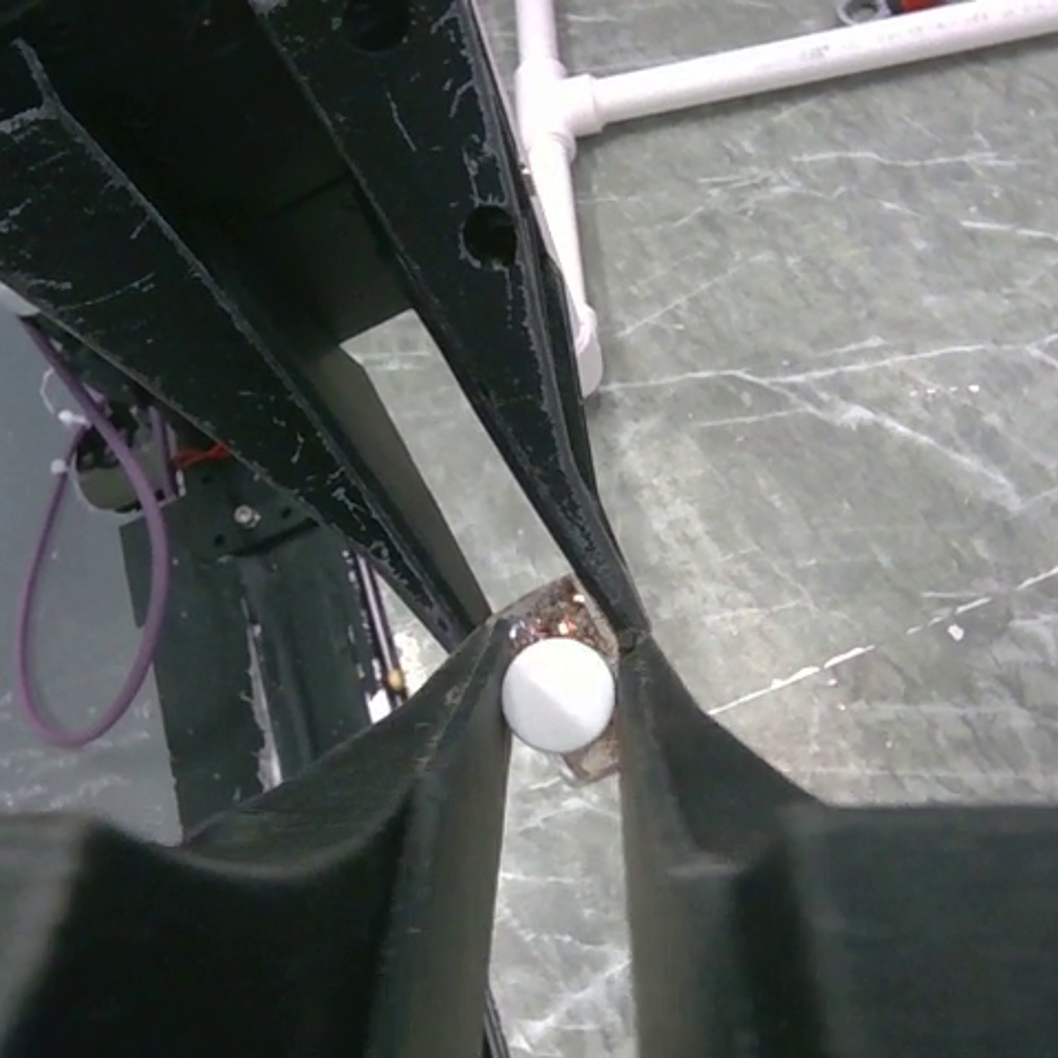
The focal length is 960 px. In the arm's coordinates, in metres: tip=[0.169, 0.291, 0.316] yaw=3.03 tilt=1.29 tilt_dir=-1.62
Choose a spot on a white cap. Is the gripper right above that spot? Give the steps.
White cap: at (556, 682)
Spot straight below the gripper: (720, 839)
Gap right in the picture ≈ 0.002 m
Gap up in the picture ≈ -0.009 m (as if seen from straight overhead; perspective puts the point's pixel above the landing spot)
Picture right, in the arm's axes = (cos(yaw), sin(yaw)) = (cos(3.03), sin(3.03)) = (-0.994, 0.111)
Picture up, in the arm's axes = (-sin(yaw), cos(yaw)) = (-0.111, -0.994)
Move = gap right × picture right + gap up × picture up = 0.002 × (-0.994, 0.111) + (-0.009) × (-0.111, -0.994) = (-0.001, 0.009) m
Goal = tip + move = (0.169, 0.291) + (-0.001, 0.009) = (0.168, 0.300) m
Length of the move = √((-0.001)² + 0.009²) = 0.009 m
Lined up (within 0.02 m)? 0.009 < 0.02, so yes
